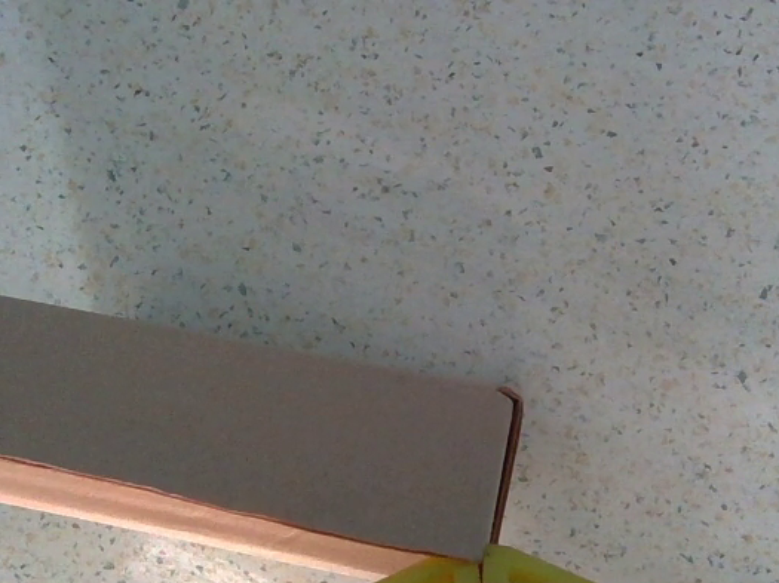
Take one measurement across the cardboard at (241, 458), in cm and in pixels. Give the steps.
Actual span: about 4.1 cm
Edges: (225, 547), (261, 347)
Apparent span = sqrt((261 - 225)^2 + (547 - 347)^2) = 203 px
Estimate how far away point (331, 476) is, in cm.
9.9
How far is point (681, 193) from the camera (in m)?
0.214
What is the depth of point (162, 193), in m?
0.228
